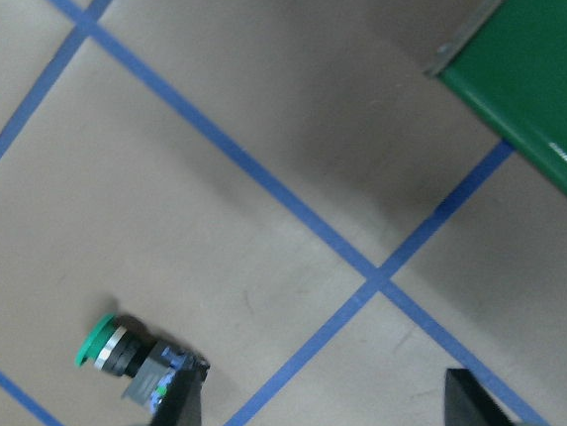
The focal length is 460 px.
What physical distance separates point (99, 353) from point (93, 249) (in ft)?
0.219

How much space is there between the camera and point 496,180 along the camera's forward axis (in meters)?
0.269

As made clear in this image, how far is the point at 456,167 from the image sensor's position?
271 mm

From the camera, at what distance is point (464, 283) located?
0.282 meters

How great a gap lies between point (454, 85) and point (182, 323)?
22.0 cm

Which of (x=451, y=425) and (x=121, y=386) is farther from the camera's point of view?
(x=121, y=386)

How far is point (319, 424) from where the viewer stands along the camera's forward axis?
12.15 inches

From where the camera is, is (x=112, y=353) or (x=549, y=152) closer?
(x=549, y=152)

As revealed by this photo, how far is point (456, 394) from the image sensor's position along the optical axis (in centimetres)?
13.7

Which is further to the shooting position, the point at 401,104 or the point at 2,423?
the point at 2,423

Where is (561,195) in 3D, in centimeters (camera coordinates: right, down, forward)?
(16.4, -1.0, 26.7)

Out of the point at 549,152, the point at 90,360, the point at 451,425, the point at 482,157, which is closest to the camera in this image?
the point at 451,425

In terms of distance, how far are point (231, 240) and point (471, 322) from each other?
0.526 ft

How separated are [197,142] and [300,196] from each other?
0.237 ft

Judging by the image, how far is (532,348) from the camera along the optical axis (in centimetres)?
28.5

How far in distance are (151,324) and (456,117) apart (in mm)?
234

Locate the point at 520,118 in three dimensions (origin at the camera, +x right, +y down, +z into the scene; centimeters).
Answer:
(10.4, -4.1, 19.8)

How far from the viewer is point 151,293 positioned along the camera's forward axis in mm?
305

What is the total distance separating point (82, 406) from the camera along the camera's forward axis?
0.325 meters

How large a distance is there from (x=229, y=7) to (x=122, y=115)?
0.093 metres

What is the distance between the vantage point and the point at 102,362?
28.3cm

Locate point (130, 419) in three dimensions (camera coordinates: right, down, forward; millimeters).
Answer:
(-107, 145, 322)

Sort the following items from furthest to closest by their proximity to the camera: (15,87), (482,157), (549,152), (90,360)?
1. (90,360)
2. (15,87)
3. (482,157)
4. (549,152)
